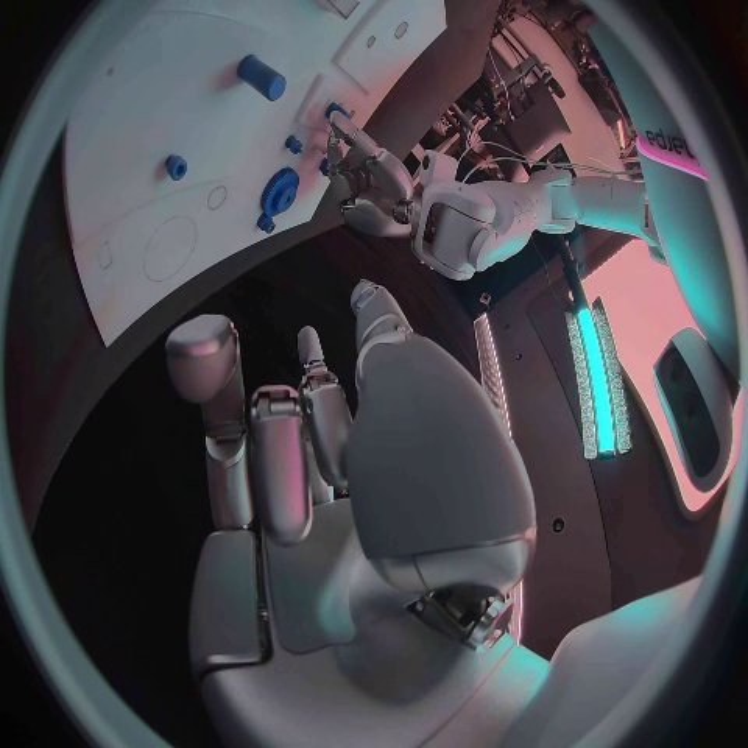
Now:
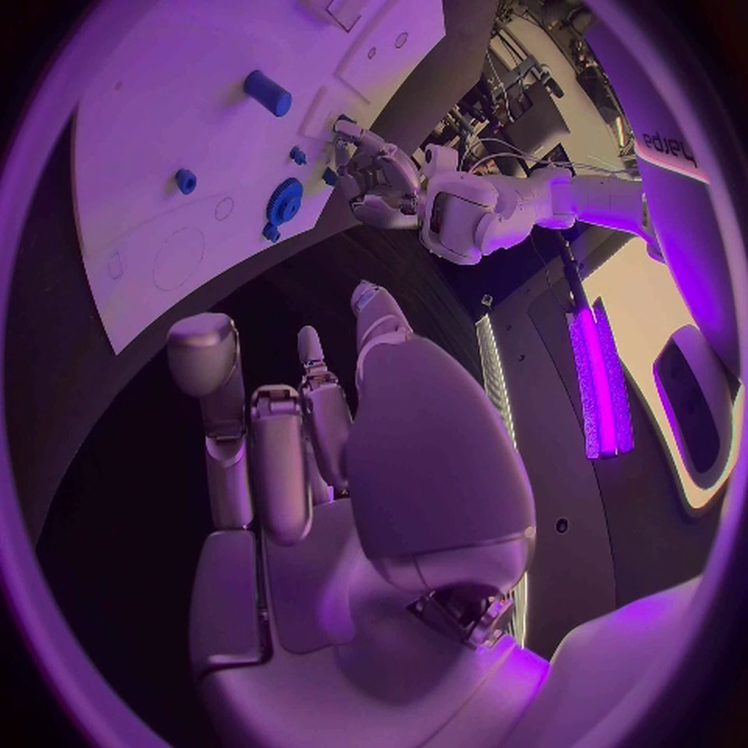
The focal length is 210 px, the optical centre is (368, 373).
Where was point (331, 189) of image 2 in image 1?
[327, 181]
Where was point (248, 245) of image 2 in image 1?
[242, 236]
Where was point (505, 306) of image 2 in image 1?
[504, 305]
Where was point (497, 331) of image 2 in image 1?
[496, 330]
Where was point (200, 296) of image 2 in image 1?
[193, 288]
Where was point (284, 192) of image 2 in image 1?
[279, 182]
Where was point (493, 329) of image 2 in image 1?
[491, 328]
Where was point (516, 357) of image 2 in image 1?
[514, 356]
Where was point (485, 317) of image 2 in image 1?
[483, 315]
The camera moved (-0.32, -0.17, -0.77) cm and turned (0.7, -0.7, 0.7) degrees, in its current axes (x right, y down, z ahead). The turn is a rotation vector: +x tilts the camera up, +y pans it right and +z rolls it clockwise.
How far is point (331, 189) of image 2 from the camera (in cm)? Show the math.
In image 1: (327, 181)
Lens distortion: too large to triangulate
Depth by eye ≈ 34.1 cm
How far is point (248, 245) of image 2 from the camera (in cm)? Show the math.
In image 1: (242, 236)
Lens distortion: too large to triangulate
Depth by eye ≈ 25.0 cm
